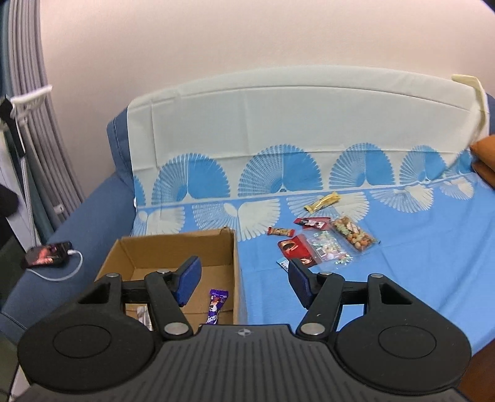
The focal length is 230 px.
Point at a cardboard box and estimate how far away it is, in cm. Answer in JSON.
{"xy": [133, 257], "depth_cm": 51.2}
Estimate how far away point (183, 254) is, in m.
0.508
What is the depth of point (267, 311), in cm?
43.5
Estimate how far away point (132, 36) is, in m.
0.645
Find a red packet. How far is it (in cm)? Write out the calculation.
Location: (294, 247)
Edge pixels: (286, 258), (308, 247)
Span in the image = √((308 − 286)² + (258 − 247)²) = 25 px
Actual span ≈ 6.1 cm
Distance = focal length × actual span ÷ span in the image = 230 × 6.1 ÷ 25 = 56.1 cm
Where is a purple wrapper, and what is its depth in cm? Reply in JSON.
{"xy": [217, 296], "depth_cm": 41.7}
